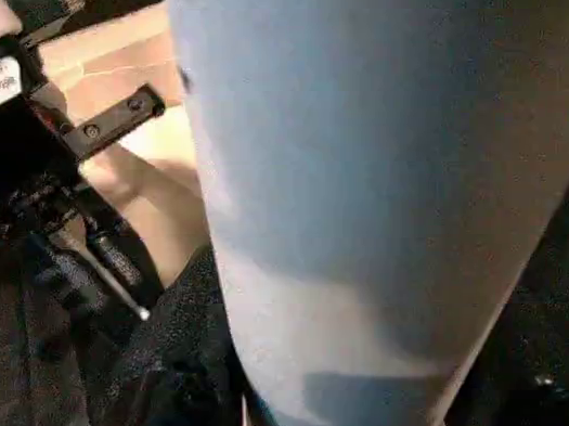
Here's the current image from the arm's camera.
Prompt: Is the leg at <392, 156> more than 2 cm from where the picture was taken?
Response: Yes.

Prompt: Please tell me whether the spot at <513, 421> or the spot at <256, 73> is farther from the camera. Reply in plain English.
Response: When the spot at <513, 421> and the spot at <256, 73> are compared by camera distance, the farther is the spot at <513, 421>.

Prompt: Please determine how far apart the spot at <247, 267> and the leg at <392, 156> are. Roughly is fine. Reply in plain English.
Response: Measured in 3D, the distance from the spot at <247, 267> to the leg at <392, 156> is 3 cm.

Prompt: Who is nearer to the camera, the spot at <526, 15> or the spot at <128, 411>? Reply in plain English.
Response: The nearer to the camera, of the spot at <526, 15> and the spot at <128, 411>, is the spot at <526, 15>.

Prompt: Say how far the spot at <310, 288> is from the spot at <128, 411>. Roughly is fine. Reply in plain English.
Response: The segment joining the spot at <310, 288> and the spot at <128, 411> has a length of 3 cm.

Prompt: What's the spatial distance between the spot at <488, 43> and the spot at <256, 73>? Roughly is fine. Reply in plain English.
Response: The 3D distance between the spot at <488, 43> and the spot at <256, 73> comes to 2 cm.

